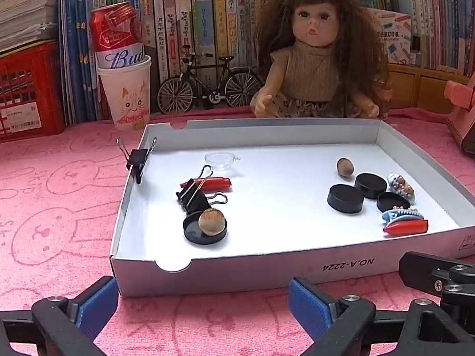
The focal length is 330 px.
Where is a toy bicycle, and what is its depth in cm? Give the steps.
Position in the image: (208, 89)
Opposite edges: (164, 81), (252, 72)
Size in pixels = sqrt((252 - 164)**2 + (81 - 72)**2) = 88 px
Real size ~ 14.2 cm
Depth = focal length * real size / size in pixels = 330 * 14.2 / 88 = 53.2 cm
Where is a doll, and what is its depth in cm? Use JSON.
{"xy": [314, 65], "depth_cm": 41.5}
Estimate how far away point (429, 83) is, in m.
0.486
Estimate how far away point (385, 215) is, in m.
0.252
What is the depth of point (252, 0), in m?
0.458
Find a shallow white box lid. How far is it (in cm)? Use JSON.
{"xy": [296, 266], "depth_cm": 19.4}
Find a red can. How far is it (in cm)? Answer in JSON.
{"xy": [117, 30], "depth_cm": 37.1}
